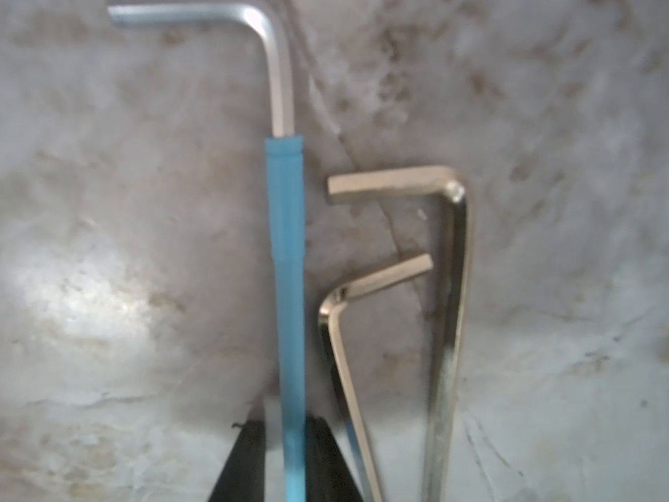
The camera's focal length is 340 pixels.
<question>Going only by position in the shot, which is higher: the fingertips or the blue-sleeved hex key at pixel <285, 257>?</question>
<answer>the blue-sleeved hex key at pixel <285, 257></answer>
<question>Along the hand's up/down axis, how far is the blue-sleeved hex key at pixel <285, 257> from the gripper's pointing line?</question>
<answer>up 5.3 centimetres</answer>
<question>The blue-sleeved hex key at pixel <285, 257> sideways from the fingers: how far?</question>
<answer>left 0.1 centimetres</answer>
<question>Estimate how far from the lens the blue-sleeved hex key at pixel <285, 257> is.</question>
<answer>7.2 centimetres</answer>
